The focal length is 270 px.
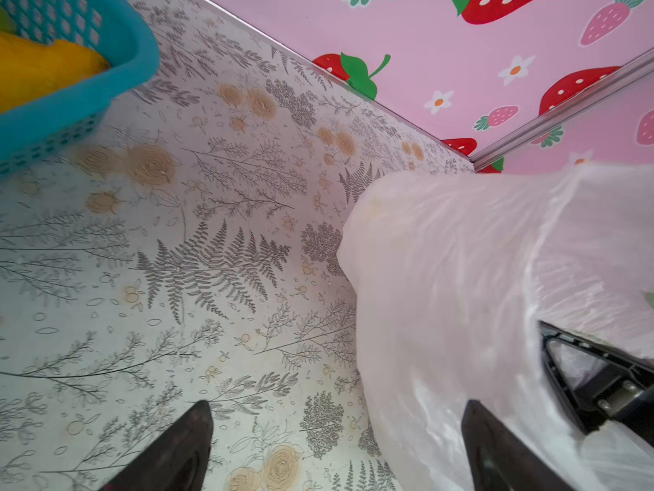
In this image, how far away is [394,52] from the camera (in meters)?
0.502

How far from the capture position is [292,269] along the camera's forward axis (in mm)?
344

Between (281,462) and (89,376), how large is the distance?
0.612 ft

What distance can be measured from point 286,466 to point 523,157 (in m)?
0.834

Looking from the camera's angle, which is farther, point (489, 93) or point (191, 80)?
point (489, 93)

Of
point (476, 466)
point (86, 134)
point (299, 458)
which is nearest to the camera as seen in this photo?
point (476, 466)

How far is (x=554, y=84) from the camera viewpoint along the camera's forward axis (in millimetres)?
589

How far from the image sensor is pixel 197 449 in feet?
0.268

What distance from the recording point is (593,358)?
0.656ft

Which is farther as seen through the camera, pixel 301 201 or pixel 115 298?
pixel 301 201

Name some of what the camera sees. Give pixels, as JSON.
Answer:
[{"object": "plastic bag", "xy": [489, 263]}]

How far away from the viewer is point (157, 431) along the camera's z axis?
0.230 metres

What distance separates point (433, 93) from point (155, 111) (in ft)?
1.718

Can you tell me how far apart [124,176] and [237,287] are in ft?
0.472

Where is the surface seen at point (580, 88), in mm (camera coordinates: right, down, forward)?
(569, -326, 604)

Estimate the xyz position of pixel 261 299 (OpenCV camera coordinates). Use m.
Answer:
(-0.073, 0.058, 0.311)

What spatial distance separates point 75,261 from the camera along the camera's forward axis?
0.767 ft

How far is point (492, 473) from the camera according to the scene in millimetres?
72
